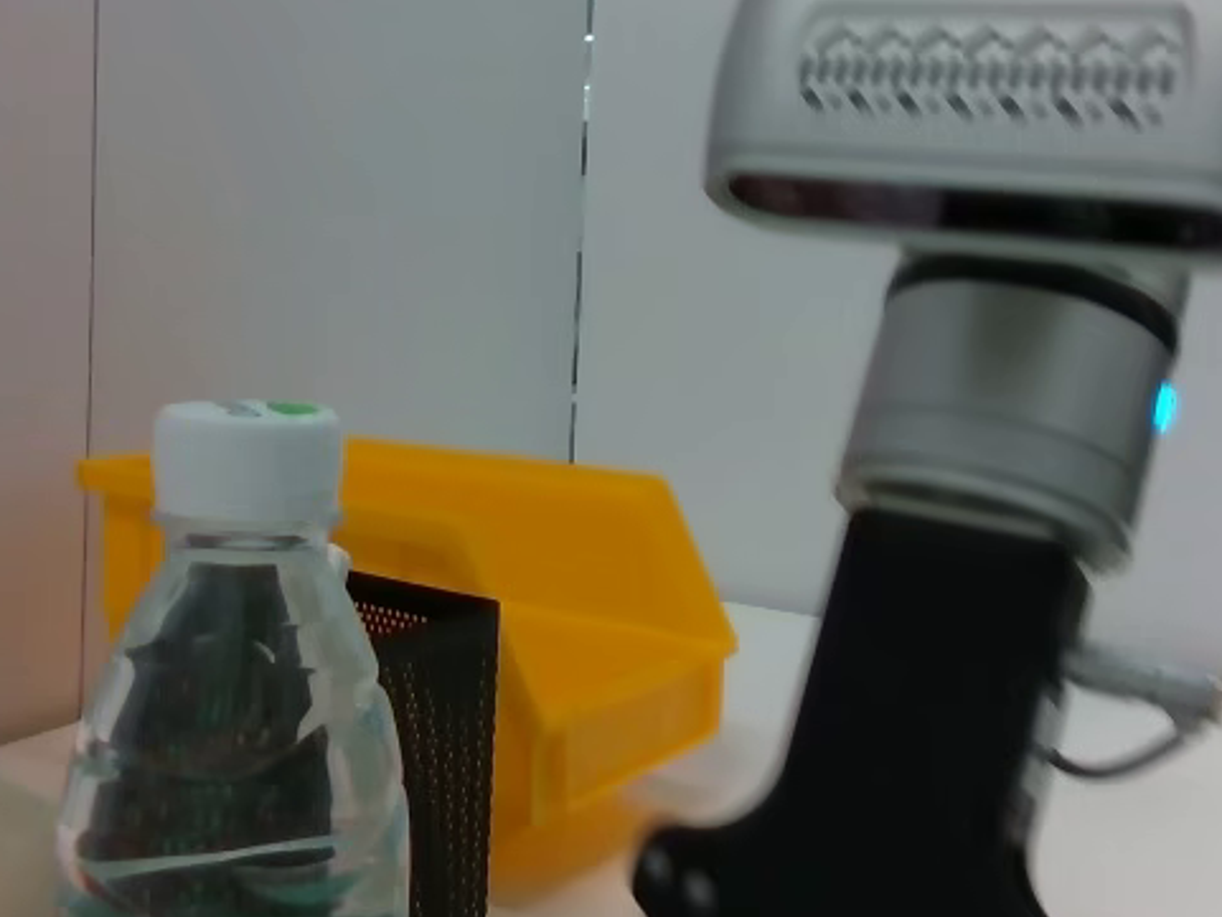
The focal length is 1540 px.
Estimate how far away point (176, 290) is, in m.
0.717
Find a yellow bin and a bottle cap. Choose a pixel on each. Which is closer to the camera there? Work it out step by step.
Yellow bin: pixel (613, 628), depth: about 61.4 cm
Bottle cap: pixel (237, 463), depth: about 25.2 cm
Compare the depths: 25.2 < 61.4
Answer: bottle cap
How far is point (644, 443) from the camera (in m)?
0.993
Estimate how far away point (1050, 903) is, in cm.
51.9
